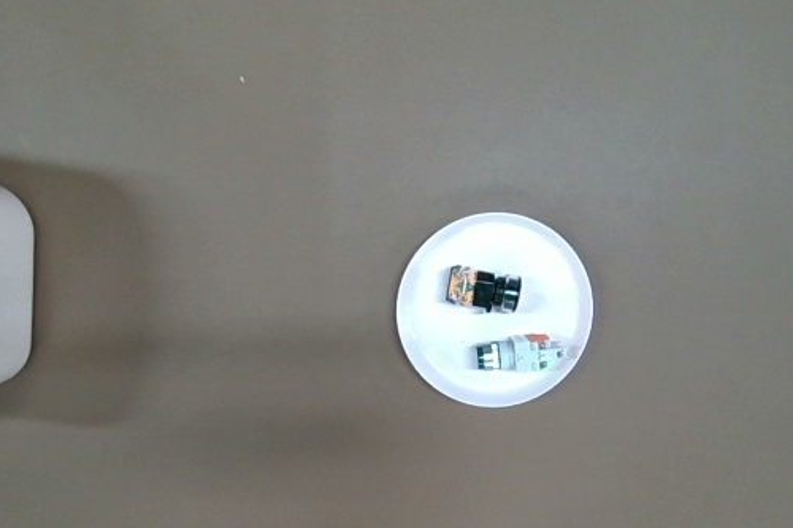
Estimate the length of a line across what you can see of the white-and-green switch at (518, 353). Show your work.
Real size ≈ 8.3 cm
Edges: (476, 353), (566, 353)
Size in pixels = 566 - 476 = 90 px
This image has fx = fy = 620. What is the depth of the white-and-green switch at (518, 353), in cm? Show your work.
Depth = focal length × real size / size in pixels = 620 × 8.3 / 90 = 57.2 cm
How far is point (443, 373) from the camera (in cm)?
60.2
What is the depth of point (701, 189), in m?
0.570
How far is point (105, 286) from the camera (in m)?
0.605
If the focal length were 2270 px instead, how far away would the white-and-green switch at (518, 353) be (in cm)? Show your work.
Depth = focal length × real size / size in pixels = 2270 × 8.3 / 90 = 209.3 cm
